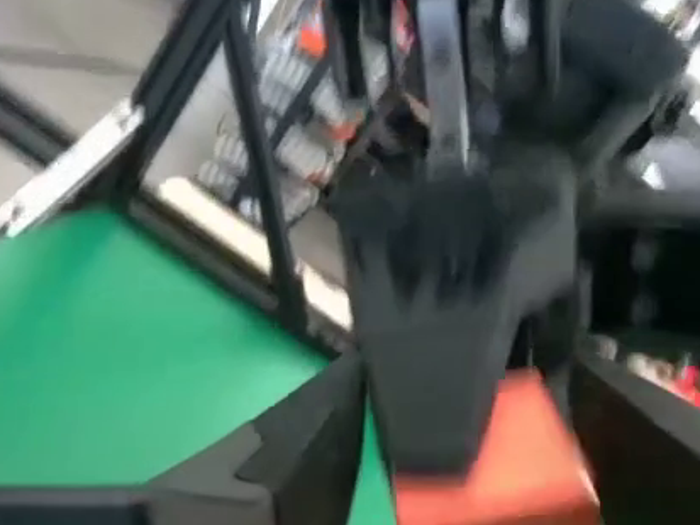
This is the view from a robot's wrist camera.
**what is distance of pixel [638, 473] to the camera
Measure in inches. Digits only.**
2.9

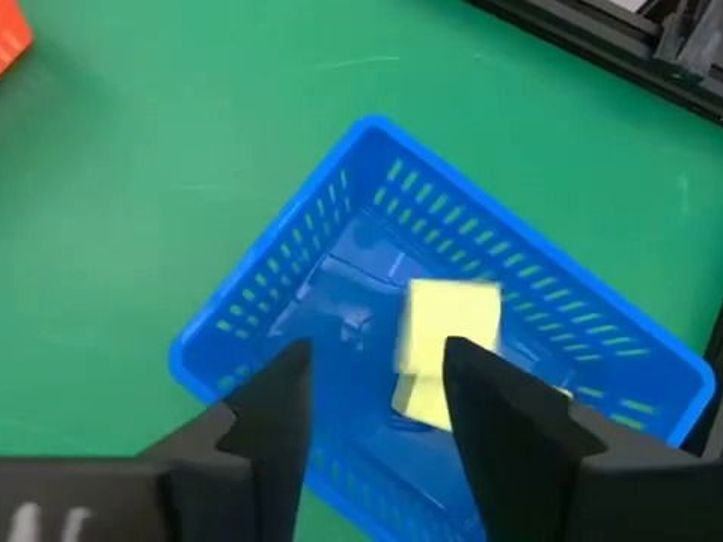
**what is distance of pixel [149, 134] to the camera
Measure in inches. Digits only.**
8.3

